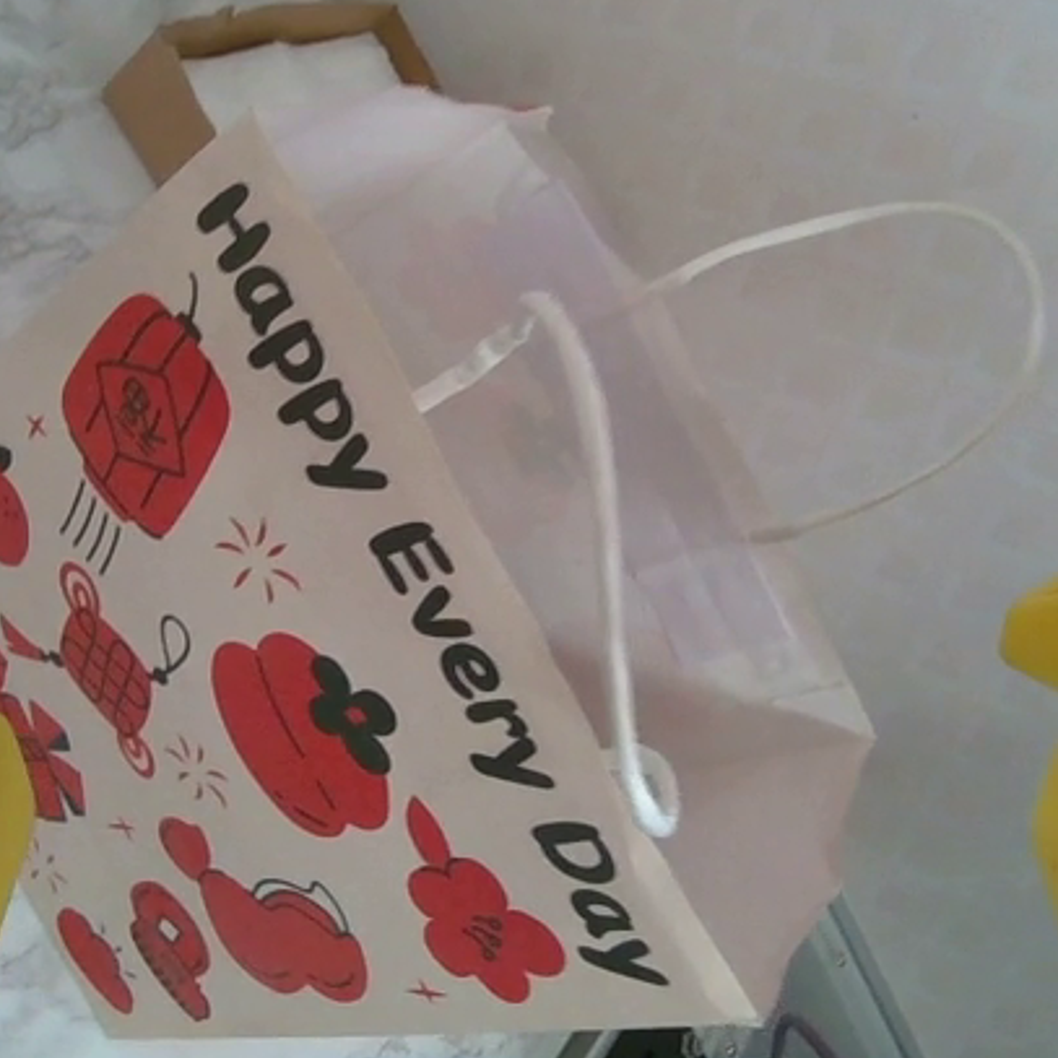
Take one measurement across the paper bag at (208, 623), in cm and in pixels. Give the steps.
Actual size ≈ 20.5 cm
Opposite edges: (35, 318), (439, 1030)
Size in pixels = √((439 - 35)² + (1030 - 318)²) = 819 px
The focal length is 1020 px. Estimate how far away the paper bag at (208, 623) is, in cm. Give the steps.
Distance = focal length × actual size / size in pixels = 1020 × 20.5 / 819 = 25.5 cm
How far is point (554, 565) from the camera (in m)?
0.332
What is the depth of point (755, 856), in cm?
26.2
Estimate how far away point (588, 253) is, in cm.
29.0
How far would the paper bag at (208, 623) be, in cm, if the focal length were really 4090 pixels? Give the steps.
Distance = focal length × actual size / size in pixels = 4090 × 20.5 / 819 = 102.4 cm
